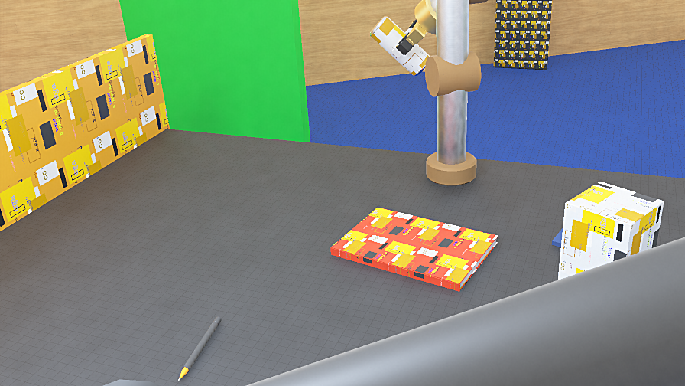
Q: The book at [417, 247] or the pen at [199, 347]: which one is farther away from the camera?
A: book
Q: The can at [391, 40] or the spot at pixel [36, 97]: which one is farther away from the camera?
A: can at [391, 40]
Q: The spot at pixel [293, 86] or the spot at pixel [201, 340]: which one is farther away from the camera?
A: spot at pixel [293, 86]
Q: The spot at pixel [343, 258] or the spot at pixel [166, 27]: which one is farther away from the camera?
A: spot at pixel [166, 27]
Q: Report the point-to-point distance between the book at [417, 247] and the pen at [199, 347]. (Unit: centimetres) Number only.
A: 35.4
Q: Please tell me the depth of the spot at pixel [384, 224] as seen from the camera. (Unit: centimetres) Number only.
A: 108.6
Q: Along the viewing direction, how far away is the spot at pixel [364, 259] (centimetres)? Number only.
A: 100.2
